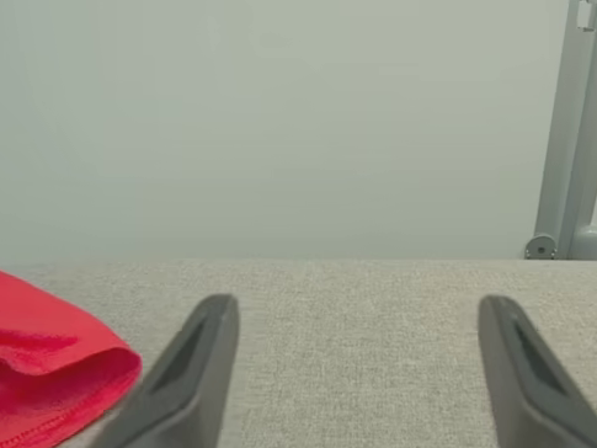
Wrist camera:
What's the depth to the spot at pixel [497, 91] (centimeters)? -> 63.2
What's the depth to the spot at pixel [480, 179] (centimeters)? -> 67.4
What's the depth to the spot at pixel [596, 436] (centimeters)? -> 7.0
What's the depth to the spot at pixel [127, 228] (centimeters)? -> 74.7
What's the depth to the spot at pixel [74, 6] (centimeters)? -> 64.3
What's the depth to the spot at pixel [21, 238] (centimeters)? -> 76.9
